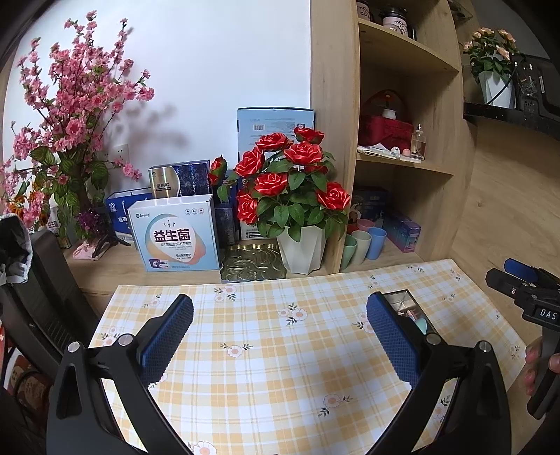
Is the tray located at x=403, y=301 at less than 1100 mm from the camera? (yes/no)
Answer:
Yes.
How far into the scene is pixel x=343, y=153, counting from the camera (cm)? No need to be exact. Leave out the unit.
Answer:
50
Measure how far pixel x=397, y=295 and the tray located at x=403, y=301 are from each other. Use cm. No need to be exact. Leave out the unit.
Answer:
4
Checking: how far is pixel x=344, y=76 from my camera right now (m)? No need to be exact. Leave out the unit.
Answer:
0.42
